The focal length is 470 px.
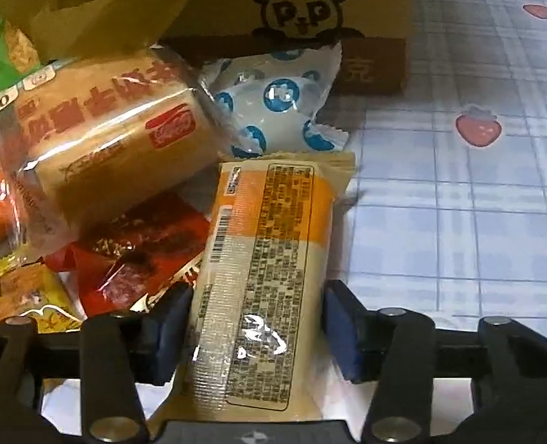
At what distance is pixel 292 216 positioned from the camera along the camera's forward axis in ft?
0.471

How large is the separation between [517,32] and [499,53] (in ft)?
0.118

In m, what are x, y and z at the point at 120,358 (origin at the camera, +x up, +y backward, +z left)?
(-0.025, -0.080, 0.027)

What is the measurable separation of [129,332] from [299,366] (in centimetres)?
4.7

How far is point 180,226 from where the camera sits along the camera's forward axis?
0.645ft

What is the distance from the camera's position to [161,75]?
19.2 cm

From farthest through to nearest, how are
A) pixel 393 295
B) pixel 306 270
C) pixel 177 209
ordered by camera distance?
1. pixel 177 209
2. pixel 393 295
3. pixel 306 270

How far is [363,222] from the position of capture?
0.649ft

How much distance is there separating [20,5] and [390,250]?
0.820 ft

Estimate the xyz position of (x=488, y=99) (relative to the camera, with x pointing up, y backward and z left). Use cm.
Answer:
(6.4, -23.5, -11.6)

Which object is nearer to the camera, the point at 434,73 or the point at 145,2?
the point at 145,2

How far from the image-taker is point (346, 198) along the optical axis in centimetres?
20.7

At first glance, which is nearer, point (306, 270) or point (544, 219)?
point (306, 270)

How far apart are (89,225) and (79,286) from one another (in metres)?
0.026

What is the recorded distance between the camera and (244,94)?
0.694ft

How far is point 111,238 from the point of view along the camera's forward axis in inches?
7.52

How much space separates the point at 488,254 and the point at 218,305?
11.0cm

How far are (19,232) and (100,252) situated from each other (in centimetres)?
4.0

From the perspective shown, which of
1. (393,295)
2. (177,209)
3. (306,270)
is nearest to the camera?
(306,270)

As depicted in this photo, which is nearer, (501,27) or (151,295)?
(151,295)

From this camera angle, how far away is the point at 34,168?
172 millimetres

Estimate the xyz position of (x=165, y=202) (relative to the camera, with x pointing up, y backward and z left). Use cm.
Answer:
(0.8, -20.5, 4.7)

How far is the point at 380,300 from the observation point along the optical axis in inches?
6.86
